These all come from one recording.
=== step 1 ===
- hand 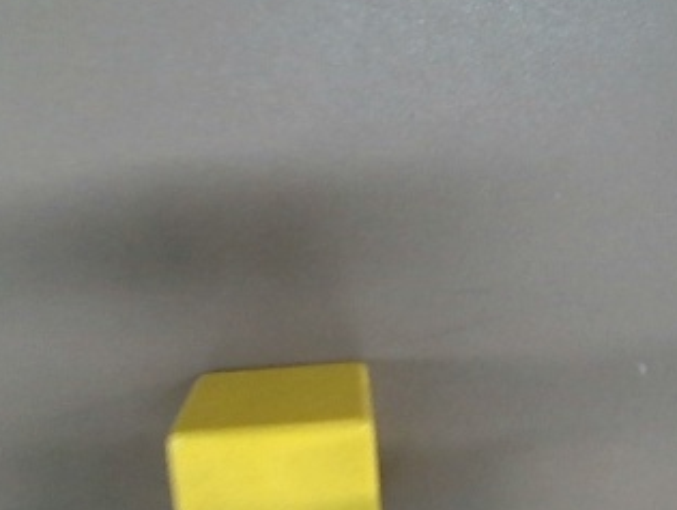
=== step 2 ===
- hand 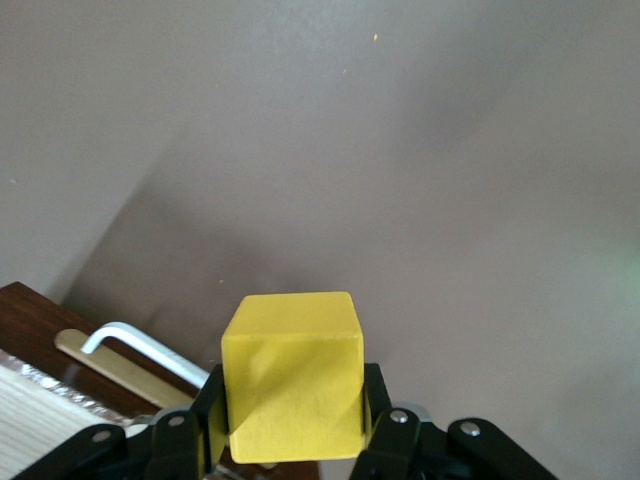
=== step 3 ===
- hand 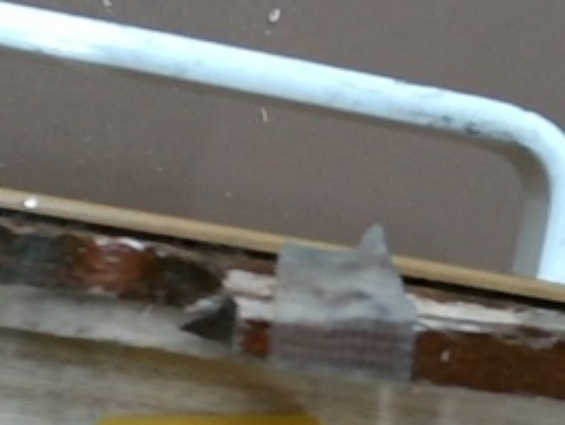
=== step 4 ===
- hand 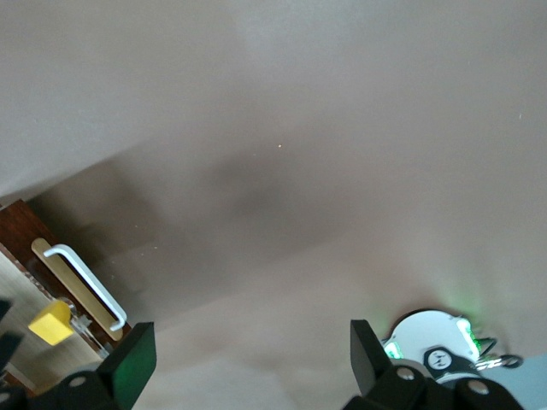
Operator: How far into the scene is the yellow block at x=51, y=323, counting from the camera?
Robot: About 50.4 centimeters.
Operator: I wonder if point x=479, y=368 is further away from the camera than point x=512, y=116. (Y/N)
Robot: Y.
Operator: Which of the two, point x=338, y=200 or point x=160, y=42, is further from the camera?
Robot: Point x=338, y=200.
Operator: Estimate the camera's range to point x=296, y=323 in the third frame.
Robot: About 11.4 centimeters.
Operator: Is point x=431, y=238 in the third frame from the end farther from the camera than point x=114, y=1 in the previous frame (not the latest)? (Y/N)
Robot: Y.
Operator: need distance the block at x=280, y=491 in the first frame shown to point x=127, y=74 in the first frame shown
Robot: About 11.7 centimeters.
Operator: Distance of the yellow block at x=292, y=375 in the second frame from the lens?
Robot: About 13.4 centimeters.
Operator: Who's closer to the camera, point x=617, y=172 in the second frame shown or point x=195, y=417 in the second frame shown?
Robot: Point x=195, y=417 in the second frame shown.
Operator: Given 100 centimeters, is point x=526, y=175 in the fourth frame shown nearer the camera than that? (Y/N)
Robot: Y.
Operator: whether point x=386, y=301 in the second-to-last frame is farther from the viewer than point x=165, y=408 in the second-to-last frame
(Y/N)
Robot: N.
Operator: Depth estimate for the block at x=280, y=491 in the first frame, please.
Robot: About 20.0 centimeters.
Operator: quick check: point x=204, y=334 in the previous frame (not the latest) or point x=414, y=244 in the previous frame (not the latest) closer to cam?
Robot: Point x=204, y=334 in the previous frame (not the latest).
